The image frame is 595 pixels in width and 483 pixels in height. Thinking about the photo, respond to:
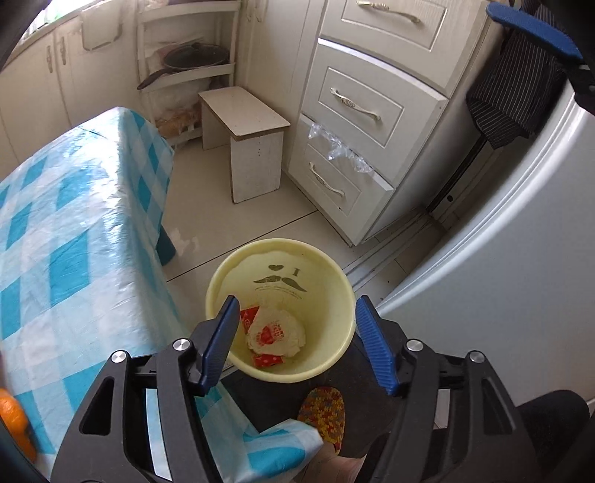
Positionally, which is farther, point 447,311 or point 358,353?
point 358,353

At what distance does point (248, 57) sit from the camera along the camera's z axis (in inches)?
23.72

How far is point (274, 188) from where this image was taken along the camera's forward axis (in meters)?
0.774

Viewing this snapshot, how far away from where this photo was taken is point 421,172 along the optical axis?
16.91 inches

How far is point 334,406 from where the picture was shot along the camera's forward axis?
397 millimetres

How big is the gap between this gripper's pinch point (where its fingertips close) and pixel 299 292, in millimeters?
353

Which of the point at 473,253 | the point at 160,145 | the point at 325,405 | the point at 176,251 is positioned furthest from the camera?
the point at 176,251

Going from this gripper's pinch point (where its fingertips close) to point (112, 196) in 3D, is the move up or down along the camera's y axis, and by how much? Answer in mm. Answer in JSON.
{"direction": "up", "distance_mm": 76}

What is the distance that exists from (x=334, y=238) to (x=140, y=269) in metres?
0.623

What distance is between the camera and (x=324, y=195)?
24.60 inches

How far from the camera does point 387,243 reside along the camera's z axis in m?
0.750

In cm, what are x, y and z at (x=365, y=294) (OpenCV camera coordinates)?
(20.2, 15.2, 63.2)

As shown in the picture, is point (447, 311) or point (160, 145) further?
point (160, 145)

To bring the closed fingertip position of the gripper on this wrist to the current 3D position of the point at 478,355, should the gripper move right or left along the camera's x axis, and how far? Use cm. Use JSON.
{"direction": "right", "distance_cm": 6.8}

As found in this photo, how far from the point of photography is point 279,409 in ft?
1.361

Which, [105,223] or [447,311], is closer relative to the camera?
[105,223]

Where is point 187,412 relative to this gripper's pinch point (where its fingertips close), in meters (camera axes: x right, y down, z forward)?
(-0.029, 0.011, -0.088)

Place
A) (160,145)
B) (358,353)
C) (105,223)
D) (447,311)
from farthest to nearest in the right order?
(358,353), (160,145), (447,311), (105,223)

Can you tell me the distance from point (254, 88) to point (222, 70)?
172 millimetres

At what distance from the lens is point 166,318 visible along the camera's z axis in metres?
0.169

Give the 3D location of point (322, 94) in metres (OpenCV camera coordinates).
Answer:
(0.062, -0.346, 0.456)

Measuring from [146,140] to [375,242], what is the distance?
0.718 meters

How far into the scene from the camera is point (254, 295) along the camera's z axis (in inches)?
18.91

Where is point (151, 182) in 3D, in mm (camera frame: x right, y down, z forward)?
(-295, -119, 389)

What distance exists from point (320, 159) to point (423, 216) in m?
0.587

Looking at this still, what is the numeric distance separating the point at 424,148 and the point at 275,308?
1.490ft

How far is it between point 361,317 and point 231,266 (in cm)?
26.8
